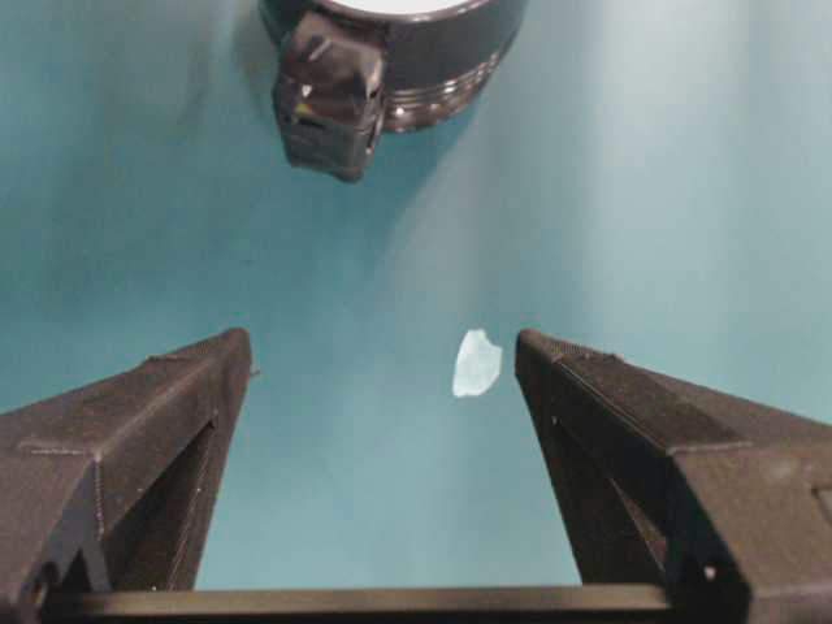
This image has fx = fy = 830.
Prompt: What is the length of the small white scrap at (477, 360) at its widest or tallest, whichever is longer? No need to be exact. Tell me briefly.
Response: Lengthwise, the small white scrap at (477, 360) comes in at around 0.02 meters.

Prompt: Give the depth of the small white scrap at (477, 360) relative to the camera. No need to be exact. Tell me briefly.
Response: The z-distance from the camera to the small white scrap at (477, 360) is 0.22 meters.

